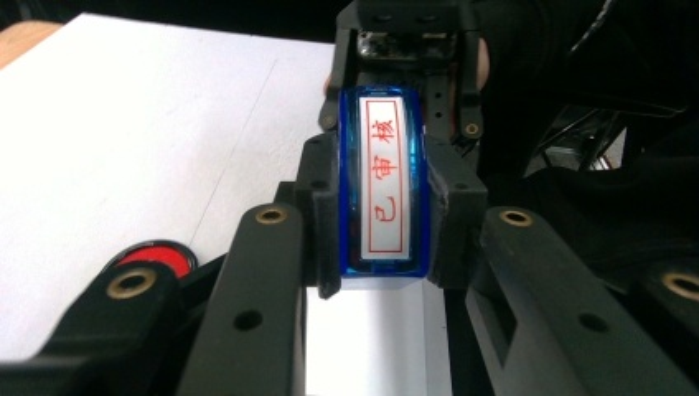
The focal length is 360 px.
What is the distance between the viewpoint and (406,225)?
0.321 ft

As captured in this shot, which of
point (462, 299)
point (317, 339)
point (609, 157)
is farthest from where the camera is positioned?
point (609, 157)

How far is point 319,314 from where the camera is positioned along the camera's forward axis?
0.25m

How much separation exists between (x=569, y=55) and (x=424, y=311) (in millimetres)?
278

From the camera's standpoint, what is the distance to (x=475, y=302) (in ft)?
0.28

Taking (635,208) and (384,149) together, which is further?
(635,208)

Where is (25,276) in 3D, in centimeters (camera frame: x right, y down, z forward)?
(-23.0, 5.5, 25.2)

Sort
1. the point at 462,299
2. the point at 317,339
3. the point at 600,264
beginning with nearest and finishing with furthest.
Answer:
1. the point at 317,339
2. the point at 462,299
3. the point at 600,264

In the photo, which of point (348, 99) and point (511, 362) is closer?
point (511, 362)

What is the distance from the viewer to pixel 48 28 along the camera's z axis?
19.40 inches

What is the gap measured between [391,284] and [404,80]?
0.12 metres

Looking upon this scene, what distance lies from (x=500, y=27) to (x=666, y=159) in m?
0.19

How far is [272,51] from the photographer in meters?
0.49

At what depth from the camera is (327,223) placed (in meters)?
0.09

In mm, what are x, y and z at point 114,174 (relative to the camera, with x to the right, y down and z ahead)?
(-213, -22, 322)

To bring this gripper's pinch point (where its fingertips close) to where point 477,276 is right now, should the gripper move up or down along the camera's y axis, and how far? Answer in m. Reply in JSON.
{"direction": "down", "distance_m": 0.023}

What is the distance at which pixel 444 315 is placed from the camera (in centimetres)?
25.6

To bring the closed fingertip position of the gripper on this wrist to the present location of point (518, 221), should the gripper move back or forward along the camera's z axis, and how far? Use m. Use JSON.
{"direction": "back", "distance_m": 0.026}

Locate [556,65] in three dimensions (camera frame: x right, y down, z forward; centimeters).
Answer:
(19.6, -12.6, 33.6)

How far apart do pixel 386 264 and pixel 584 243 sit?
0.29 metres

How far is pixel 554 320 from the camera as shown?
0.173 feet

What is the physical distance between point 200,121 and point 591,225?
1.304ft

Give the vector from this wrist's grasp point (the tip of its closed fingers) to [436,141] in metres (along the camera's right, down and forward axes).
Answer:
(0.023, -0.014, 0.006)

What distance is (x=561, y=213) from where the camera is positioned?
13.22 inches

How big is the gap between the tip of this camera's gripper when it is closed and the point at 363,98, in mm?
26

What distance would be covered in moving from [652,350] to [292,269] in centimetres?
5.4
